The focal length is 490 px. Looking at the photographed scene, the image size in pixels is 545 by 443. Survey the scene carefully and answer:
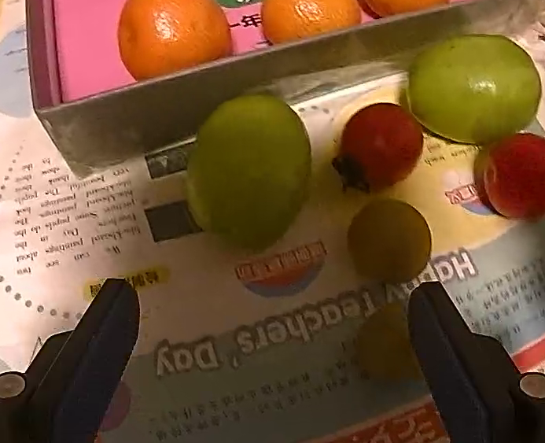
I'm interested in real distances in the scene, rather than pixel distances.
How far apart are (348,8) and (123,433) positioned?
6.74 inches

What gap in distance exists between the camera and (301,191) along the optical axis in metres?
0.147

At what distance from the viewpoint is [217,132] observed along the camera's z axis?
0.144 m

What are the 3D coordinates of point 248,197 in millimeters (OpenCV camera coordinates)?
(-7, -7, 140)

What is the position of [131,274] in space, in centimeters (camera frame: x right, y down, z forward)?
(-4.8, 1.9, 16.1)

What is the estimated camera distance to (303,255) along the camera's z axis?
0.539ft

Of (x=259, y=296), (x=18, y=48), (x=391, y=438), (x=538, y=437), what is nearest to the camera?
(x=538, y=437)

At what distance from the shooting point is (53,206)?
17.3cm

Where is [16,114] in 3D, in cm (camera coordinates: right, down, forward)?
(-11.6, -4.5, 19.4)

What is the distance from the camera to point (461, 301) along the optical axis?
0.155 metres

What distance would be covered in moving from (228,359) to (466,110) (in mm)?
117

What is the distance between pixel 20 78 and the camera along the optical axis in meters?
0.205

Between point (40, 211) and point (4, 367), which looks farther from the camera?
point (40, 211)

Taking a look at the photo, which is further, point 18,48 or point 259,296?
point 18,48

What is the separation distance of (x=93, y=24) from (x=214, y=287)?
139mm

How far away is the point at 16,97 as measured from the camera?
19.9cm

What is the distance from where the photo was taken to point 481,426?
7.2cm

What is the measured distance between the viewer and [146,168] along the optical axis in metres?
0.181

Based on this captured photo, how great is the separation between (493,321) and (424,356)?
62mm

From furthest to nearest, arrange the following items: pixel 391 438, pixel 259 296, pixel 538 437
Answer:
1. pixel 259 296
2. pixel 391 438
3. pixel 538 437

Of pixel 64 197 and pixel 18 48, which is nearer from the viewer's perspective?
pixel 64 197

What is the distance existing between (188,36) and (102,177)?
0.064m

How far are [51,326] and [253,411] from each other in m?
0.074
